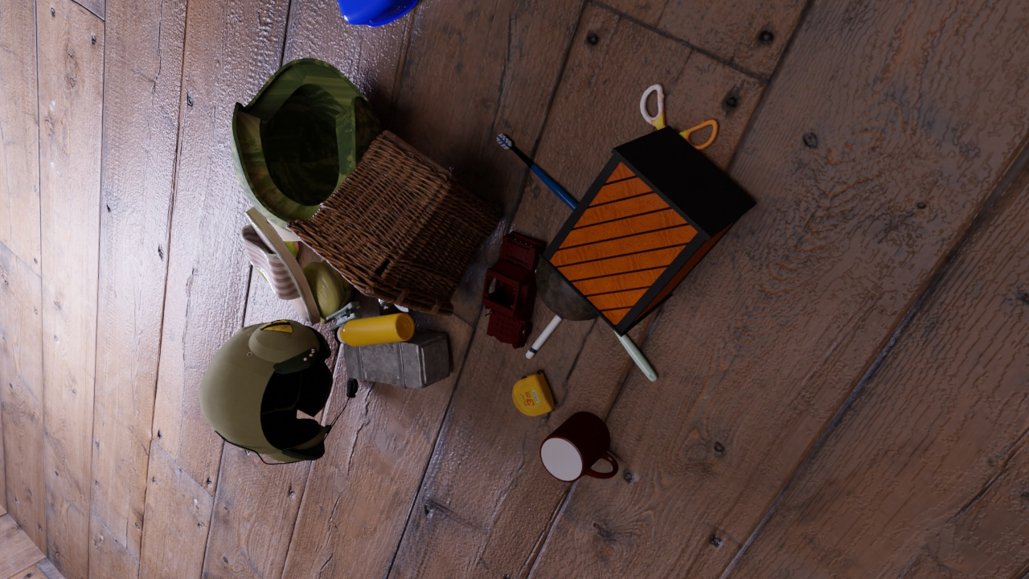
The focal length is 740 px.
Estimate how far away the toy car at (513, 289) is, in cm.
106.9
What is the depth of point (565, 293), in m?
0.969
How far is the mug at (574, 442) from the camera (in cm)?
106.6
